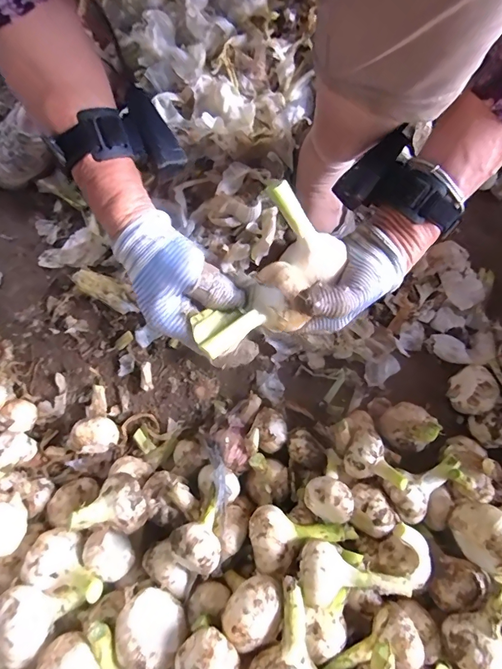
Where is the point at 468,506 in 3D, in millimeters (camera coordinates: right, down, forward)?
(217, 172, 394)

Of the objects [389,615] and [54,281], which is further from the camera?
[54,281]

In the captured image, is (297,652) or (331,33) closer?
(331,33)

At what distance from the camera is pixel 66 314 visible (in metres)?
0.53

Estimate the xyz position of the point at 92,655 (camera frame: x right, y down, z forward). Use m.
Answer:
(-0.135, 0.274, 0.336)

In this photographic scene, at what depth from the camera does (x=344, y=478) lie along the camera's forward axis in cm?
45.4

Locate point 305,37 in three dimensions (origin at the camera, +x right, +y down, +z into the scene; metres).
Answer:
(0.068, -0.374, 0.496)

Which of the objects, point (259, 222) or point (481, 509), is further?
point (259, 222)

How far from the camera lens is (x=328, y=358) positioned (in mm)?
515

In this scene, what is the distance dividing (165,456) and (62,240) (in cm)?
32.5

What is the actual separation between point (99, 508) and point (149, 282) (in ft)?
0.80

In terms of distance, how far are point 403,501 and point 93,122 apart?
0.44m

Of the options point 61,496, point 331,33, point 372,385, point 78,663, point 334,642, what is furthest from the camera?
point 372,385

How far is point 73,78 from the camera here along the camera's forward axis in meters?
0.28

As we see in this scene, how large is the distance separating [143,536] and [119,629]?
9.8cm

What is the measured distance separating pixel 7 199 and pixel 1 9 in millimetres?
352

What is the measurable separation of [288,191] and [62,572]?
0.41 meters

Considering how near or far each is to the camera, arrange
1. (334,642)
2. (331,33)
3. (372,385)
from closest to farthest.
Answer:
(331,33) < (334,642) < (372,385)

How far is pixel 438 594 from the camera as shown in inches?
15.39

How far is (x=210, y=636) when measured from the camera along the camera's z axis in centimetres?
33.1

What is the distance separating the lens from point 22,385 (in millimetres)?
512

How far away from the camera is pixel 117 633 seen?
13.54 inches

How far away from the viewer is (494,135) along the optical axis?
0.985 ft
